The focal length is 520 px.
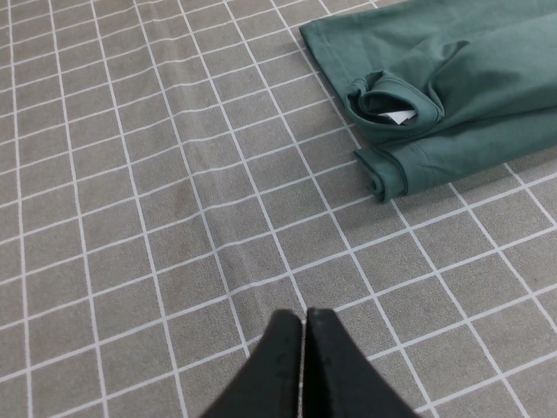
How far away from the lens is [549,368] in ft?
1.035

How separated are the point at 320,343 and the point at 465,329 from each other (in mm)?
270

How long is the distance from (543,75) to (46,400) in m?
0.417

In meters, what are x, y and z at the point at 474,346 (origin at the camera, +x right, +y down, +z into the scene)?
(0.124, 0.087, 0.329)

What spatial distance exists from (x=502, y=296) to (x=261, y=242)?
0.173 meters

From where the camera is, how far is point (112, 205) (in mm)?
439

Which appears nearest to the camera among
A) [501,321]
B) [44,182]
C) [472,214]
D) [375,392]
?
[375,392]

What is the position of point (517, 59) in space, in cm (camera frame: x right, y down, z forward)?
(18.1, -11.4, 39.7)

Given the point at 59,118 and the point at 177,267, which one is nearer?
the point at 177,267

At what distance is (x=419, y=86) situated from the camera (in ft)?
1.376

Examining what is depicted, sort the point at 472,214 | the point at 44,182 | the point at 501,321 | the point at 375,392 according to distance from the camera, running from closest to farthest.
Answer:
the point at 375,392 → the point at 501,321 → the point at 472,214 → the point at 44,182

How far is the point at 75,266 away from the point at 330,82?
0.271 m

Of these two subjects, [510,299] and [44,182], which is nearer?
[510,299]

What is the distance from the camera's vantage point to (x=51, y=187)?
0.461 metres

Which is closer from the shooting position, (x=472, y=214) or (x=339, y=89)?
(x=472, y=214)

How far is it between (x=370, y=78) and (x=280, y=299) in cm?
20.2

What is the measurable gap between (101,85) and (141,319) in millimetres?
272

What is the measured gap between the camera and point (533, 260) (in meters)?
0.359

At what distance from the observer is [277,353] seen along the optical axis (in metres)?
0.092

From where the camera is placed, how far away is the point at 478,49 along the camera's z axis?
0.407m

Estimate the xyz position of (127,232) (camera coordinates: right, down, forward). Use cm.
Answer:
(-12.0, 1.9, 42.1)

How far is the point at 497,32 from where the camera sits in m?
0.419

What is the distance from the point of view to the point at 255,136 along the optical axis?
464 mm
